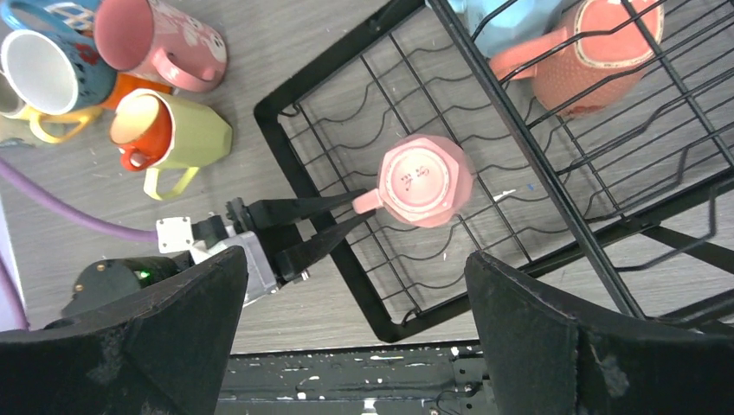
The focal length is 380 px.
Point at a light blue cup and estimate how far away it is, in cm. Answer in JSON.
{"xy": [524, 22], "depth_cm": 27.2}
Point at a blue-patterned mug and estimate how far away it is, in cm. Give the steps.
Position in the image: (60, 75)
Edges: (53, 114), (61, 33)
Span in the image = sqrt((61 - 53)**2 + (114 - 33)**2) = 81 px
True span ~ 8.5 cm
Depth = focal length * true span / span in the image = 380 * 8.5 / 81 = 39.9 cm
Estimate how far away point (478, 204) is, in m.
0.380
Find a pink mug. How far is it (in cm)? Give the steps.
Position in the image: (421, 192)
Edges: (379, 170), (471, 190)
Span in the image = sqrt((471 - 379)**2 + (190 - 170)**2) = 94 px
True span ~ 7.3 cm
Depth = focal length * true span / span in the image = 380 * 7.3 / 94 = 29.5 cm
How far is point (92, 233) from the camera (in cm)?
59.1
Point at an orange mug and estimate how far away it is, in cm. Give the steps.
Position in the image: (141, 129)
Edges: (114, 144), (171, 120)
Span in the image = sqrt((171 - 114)**2 + (144 - 120)**2) = 62 px
True span ~ 6.1 cm
Depth = focal length * true span / span in the image = 380 * 6.1 / 62 = 37.4 cm
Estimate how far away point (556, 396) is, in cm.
8.0
